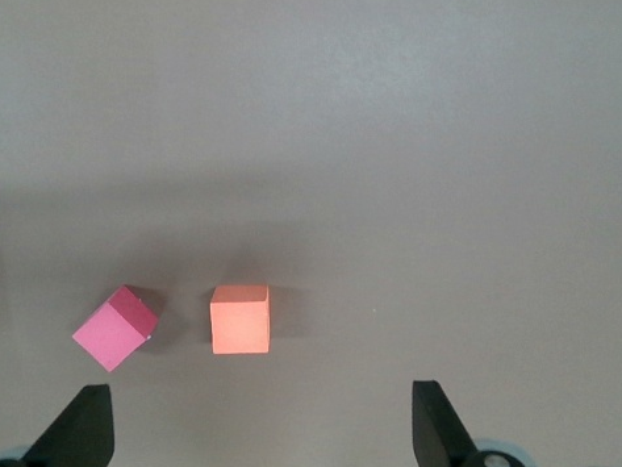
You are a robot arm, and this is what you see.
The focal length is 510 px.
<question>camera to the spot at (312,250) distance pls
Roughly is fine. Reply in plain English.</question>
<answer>The camera is 61 cm from the spot at (312,250).</answer>
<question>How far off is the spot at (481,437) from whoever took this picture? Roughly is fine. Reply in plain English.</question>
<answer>The depth is 68 cm.</answer>
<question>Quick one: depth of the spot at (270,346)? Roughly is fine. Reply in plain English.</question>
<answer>About 63 cm from the camera.</answer>
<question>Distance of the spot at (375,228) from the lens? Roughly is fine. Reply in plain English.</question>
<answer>Close to 60 cm.</answer>
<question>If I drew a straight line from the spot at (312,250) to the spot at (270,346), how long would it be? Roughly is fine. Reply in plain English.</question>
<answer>It's about 13 cm.</answer>
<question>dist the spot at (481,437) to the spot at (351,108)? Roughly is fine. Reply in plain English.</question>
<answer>45 cm</answer>
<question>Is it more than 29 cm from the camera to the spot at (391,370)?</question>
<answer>Yes.</answer>
